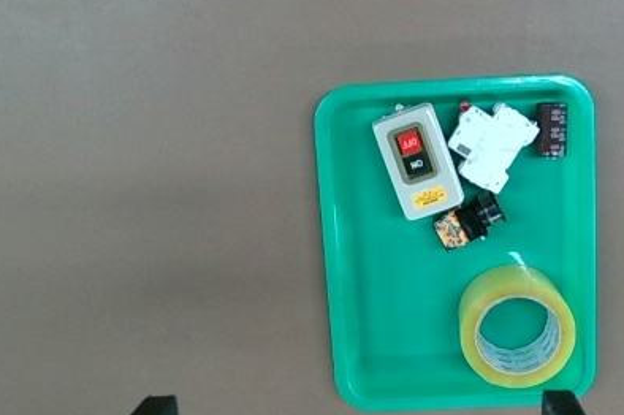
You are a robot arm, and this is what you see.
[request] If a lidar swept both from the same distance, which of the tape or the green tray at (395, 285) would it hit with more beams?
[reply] the green tray
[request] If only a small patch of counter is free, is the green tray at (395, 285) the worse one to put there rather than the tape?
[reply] yes
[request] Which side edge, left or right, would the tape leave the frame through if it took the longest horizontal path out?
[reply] left
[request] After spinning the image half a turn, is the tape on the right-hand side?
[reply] no
